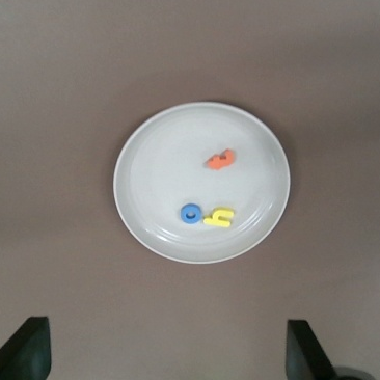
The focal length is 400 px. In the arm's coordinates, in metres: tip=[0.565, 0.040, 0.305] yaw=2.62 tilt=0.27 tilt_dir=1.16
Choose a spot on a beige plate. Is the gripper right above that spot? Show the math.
Beige plate: pixel (159, 164)
Going straight down, the gripper lands at: (176, 133)
Error right in the image ≈ -0.021 m
Error up in the image ≈ -0.038 m
Image right, in the arm's axes = (cos(yaw), sin(yaw)) = (cos(2.62), sin(2.62)) = (-0.867, 0.498)
Image up, in the arm's axes = (-sin(yaw), cos(yaw)) = (-0.498, -0.867)
Move = error right * image right + error up * image up = -0.021 * (-0.867, 0.498) + (-0.038) * (-0.498, -0.867) = (0.037, 0.022) m
Goal = tip + move = (0.565, 0.040) + (0.037, 0.022) = (0.602, 0.062) m
Distance to move = sqrt(0.037^2 + 0.022^2) = 0.043 m
Lined up (within 0.02 m)? 0.043 >= 0.02, so no
